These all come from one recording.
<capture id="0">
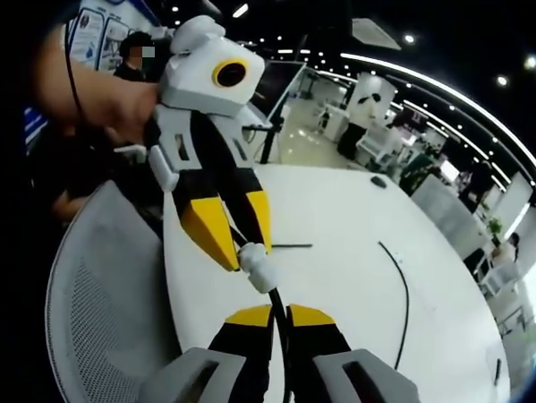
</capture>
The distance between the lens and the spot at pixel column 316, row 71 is 4737mm.
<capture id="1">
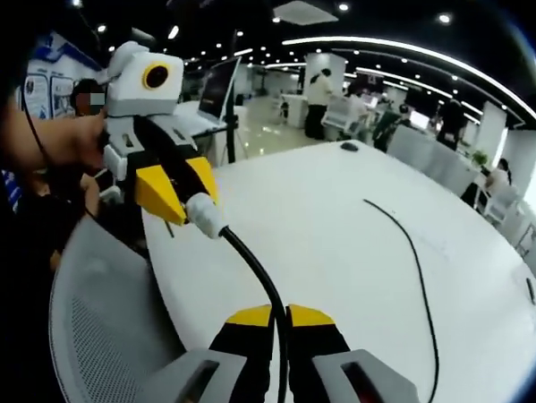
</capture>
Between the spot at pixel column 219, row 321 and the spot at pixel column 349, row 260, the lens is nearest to the spot at pixel column 219, row 321.
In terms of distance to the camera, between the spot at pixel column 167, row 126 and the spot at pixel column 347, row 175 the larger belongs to the spot at pixel column 347, row 175.
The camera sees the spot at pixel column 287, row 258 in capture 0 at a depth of 383mm.
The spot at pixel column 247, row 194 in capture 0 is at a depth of 135mm.
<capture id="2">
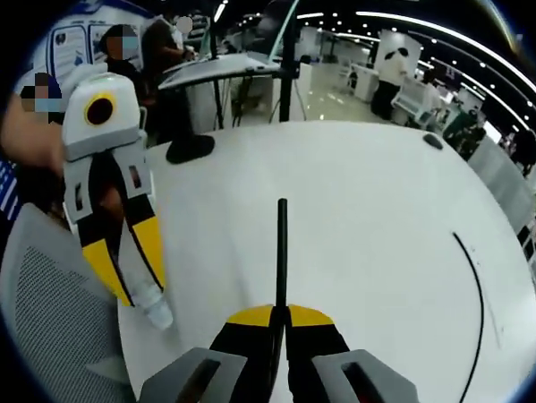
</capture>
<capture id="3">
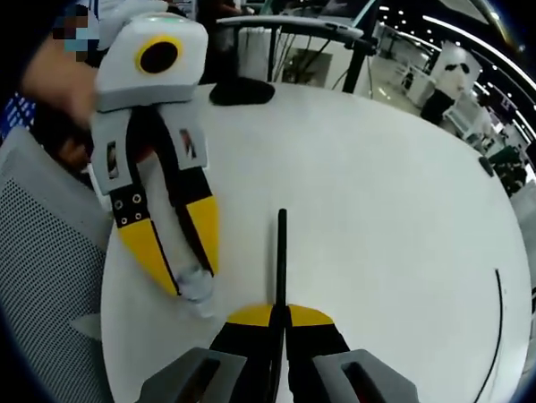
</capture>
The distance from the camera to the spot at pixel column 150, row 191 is 166mm.
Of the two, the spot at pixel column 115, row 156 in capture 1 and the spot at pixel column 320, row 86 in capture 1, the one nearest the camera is the spot at pixel column 115, row 156 in capture 1.
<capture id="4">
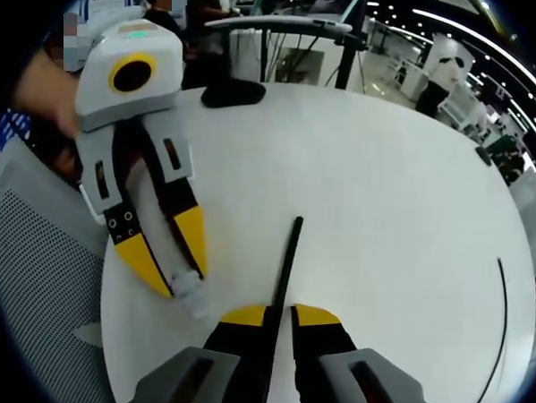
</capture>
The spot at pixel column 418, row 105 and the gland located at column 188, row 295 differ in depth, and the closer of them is the gland located at column 188, row 295.
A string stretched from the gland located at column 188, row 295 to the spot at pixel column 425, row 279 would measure 210mm.
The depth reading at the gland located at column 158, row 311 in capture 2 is 88mm.
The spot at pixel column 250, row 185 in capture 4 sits 175mm from the camera.
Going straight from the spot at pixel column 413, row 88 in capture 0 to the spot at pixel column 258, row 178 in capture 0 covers 6058mm.
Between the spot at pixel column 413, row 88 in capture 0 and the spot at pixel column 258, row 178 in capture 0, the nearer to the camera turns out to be the spot at pixel column 258, row 178 in capture 0.
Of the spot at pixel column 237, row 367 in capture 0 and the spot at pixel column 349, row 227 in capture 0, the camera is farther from the spot at pixel column 349, row 227 in capture 0.
